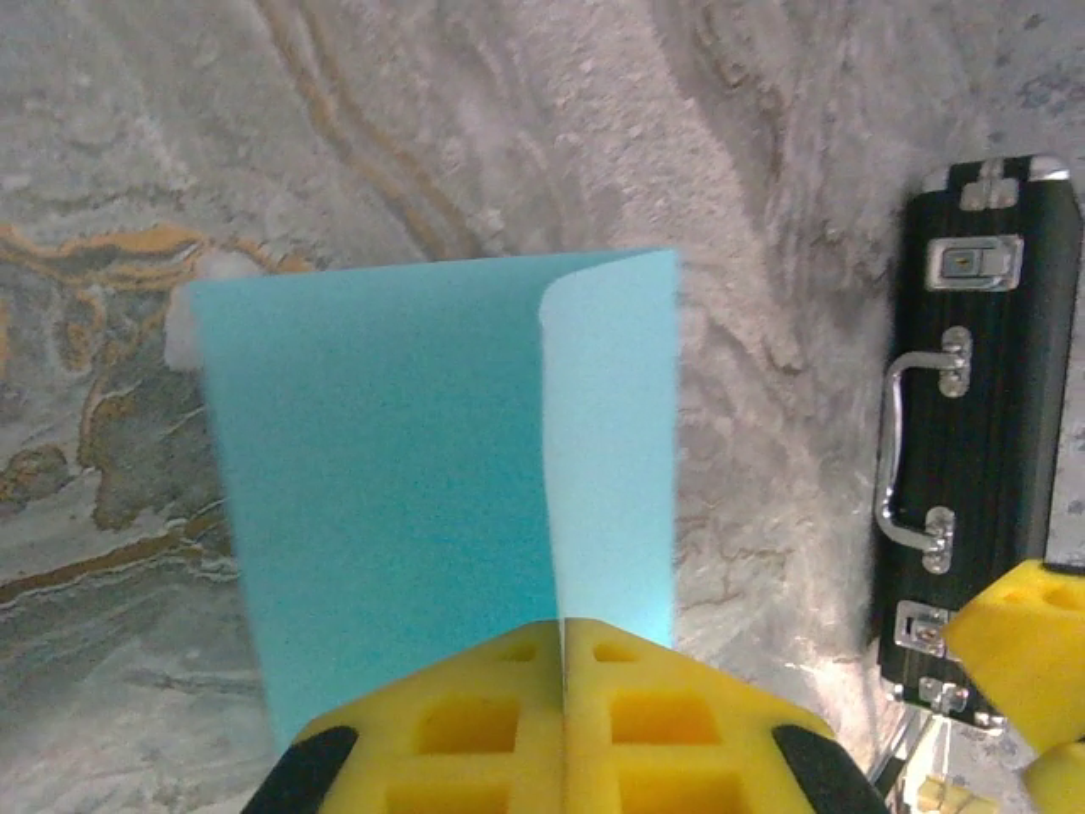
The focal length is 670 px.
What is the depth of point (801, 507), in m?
0.287
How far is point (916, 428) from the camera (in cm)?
35.4
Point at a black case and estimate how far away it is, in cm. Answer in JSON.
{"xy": [992, 233], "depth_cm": 32.3}
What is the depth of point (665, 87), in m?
0.179
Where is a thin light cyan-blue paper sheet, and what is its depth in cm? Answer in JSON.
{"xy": [446, 433], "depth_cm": 12.2}
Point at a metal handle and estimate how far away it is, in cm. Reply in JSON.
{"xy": [951, 363], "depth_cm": 33.2}
